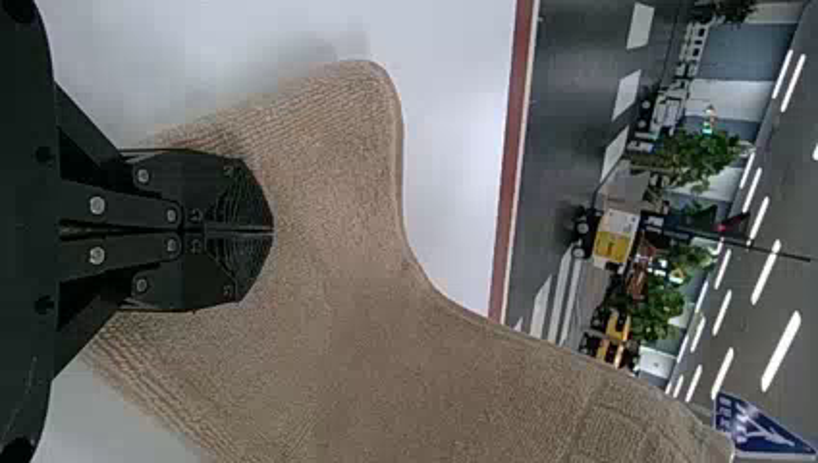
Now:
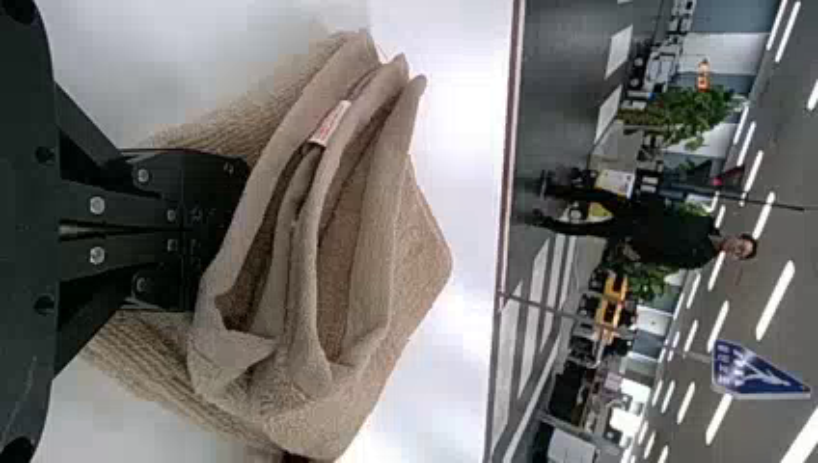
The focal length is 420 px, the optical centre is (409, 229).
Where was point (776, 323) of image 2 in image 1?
[782, 375]
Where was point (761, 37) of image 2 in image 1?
[767, 86]
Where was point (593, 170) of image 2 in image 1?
[598, 209]
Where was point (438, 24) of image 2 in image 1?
[431, 120]
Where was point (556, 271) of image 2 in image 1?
[558, 308]
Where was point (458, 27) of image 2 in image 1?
[451, 120]
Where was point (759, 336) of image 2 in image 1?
[764, 387]
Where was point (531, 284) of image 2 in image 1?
[532, 320]
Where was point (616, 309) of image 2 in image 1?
[618, 350]
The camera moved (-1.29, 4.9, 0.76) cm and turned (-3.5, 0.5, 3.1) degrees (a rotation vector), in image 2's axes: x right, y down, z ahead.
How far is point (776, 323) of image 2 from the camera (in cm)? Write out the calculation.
Match in image 1: (782, 375)
Lens distortion: small
Without the rotation = (782, 375) rotated by (3.5, -0.5, -3.1) degrees = (776, 326)
Parallax in y = 326 - 323 = 3 px, too small to triangulate
Estimated depth ~ 521.0 cm
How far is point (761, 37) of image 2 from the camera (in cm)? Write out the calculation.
Match in image 1: (767, 86)
Lens distortion: small
Without the rotation = (767, 86) rotated by (3.5, -0.5, -3.1) degrees = (760, 38)
Parallax in x = 760 - 761 = -1 px, too small to triangulate
Estimated depth ~ 1099.5 cm
